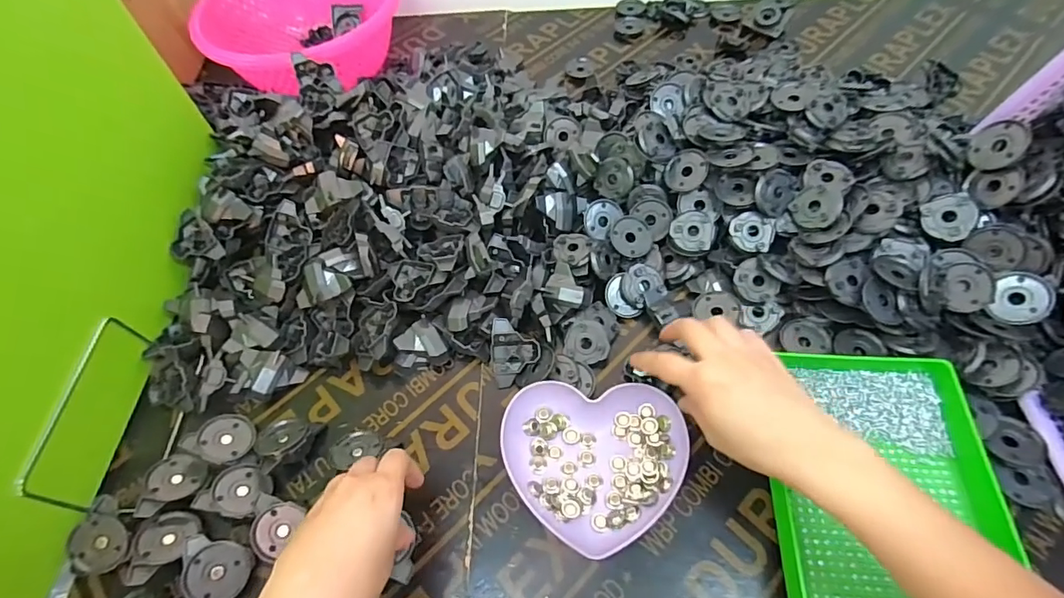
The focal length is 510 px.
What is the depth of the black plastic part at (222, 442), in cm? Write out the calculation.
Opposite edges: (180, 441), (255, 441)
Physical span ≈ 6.6 cm
Apparent span = 255 − 180 = 75 px
Depth = focal length × physical span ÷ apparent span = 510 × 6.6 ÷ 75 = 44.9 cm
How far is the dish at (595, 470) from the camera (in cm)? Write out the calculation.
Opposite edges: (501, 458), (690, 458)
Physical span ≈ 15.4 cm
Apparent span = 690 − 501 = 189 px
Depth = focal length × physical span ÷ apparent span = 510 × 15.4 ÷ 189 = 41.6 cm
